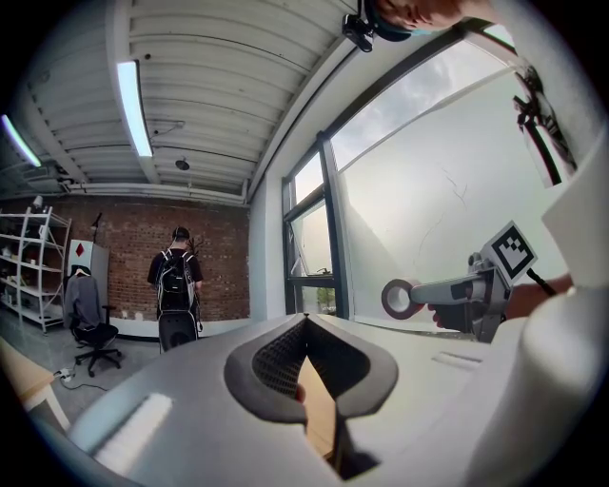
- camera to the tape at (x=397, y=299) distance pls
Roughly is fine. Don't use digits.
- twenty-two centimetres
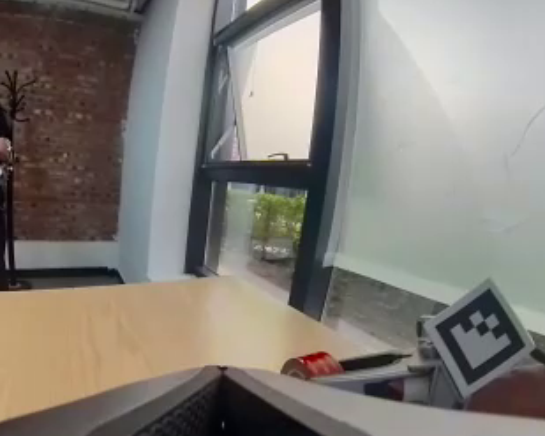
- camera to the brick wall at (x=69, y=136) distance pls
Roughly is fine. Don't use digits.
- one hundred eighty-nine centimetres
